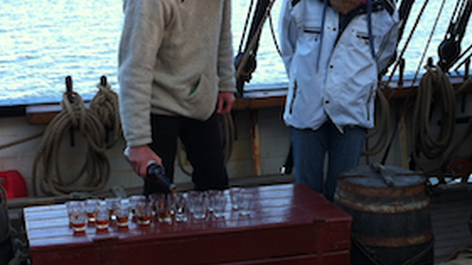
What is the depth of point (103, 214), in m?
2.367
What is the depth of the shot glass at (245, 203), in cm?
259.3
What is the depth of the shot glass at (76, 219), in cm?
234.6
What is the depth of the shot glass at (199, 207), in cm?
252.1
